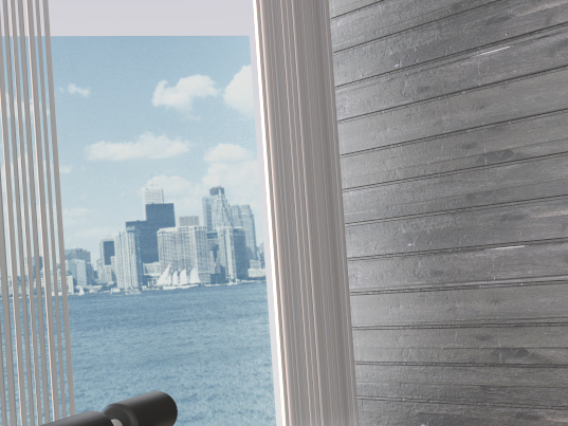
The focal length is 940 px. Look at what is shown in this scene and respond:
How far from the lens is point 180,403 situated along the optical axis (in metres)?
32.0

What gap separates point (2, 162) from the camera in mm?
31533

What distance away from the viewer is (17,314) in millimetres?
3039

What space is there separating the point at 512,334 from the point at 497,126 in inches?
25.8

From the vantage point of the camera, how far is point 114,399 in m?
31.6

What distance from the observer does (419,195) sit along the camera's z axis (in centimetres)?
317

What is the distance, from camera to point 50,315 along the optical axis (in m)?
3.12

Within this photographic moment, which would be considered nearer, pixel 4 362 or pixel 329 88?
pixel 329 88

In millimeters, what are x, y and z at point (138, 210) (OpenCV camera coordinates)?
(-4966, -58, 32308)

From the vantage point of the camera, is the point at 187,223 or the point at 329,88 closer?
the point at 329,88

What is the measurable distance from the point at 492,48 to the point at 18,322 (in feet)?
5.71

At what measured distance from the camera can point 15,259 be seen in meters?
3.05

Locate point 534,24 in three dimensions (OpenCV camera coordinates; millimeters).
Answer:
(757, -567, 2832)

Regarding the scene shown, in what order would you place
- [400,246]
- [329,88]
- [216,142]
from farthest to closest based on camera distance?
[216,142] > [329,88] > [400,246]

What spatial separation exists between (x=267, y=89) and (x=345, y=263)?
0.82 m

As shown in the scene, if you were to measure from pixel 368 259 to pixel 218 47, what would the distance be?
30.8 m

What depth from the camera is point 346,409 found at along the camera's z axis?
3.98 metres

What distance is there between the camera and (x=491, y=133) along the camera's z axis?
295cm

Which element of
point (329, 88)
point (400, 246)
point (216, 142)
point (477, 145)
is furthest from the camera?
point (216, 142)

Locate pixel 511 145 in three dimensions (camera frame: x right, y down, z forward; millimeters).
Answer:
(705, -210, 2892)

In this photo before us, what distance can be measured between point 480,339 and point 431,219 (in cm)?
44

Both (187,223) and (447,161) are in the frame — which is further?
(187,223)

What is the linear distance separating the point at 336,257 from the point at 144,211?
28744mm
